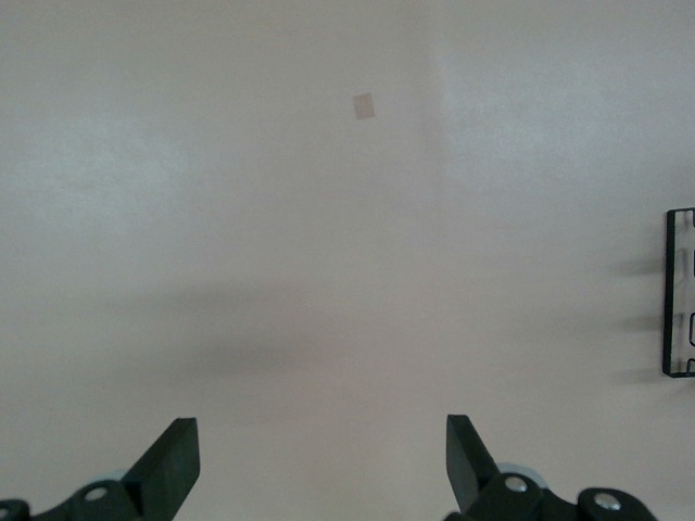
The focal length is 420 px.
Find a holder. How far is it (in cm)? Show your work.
Pixel: (679, 294)
Endpoints: (678, 208), (678, 377)
Size in pixels = 377 - 208 = 169 px
True size ~ 22.7 cm
Depth = focal length * true size / size in pixels = 420 * 22.7 / 169 = 56.4 cm
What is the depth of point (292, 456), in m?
0.607
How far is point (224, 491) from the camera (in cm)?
61.8
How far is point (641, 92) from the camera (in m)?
0.520
